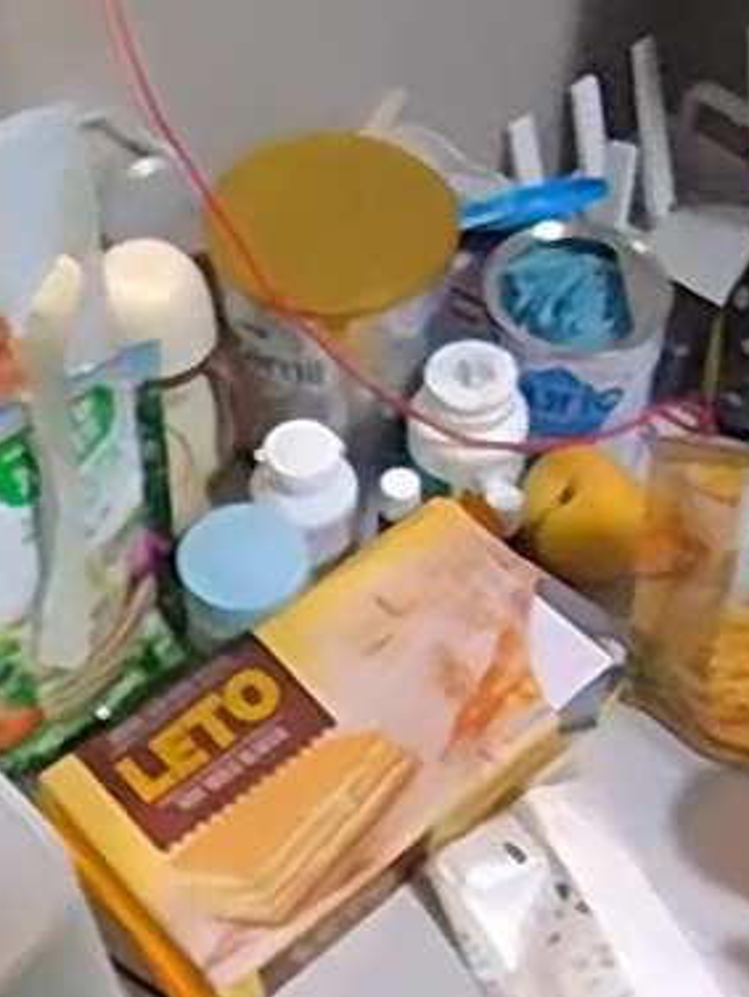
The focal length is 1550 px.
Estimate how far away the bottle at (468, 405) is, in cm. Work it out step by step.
Opposite edges: (458, 340), (457, 493)
True size ≈ 8.1 cm
Apparent size = sqrt((458 - 457)^2 + (493 - 340)^2) = 153 px
Distance = focal length * true size / apparent size = 1550 * 8.1 / 153 = 82.1 cm
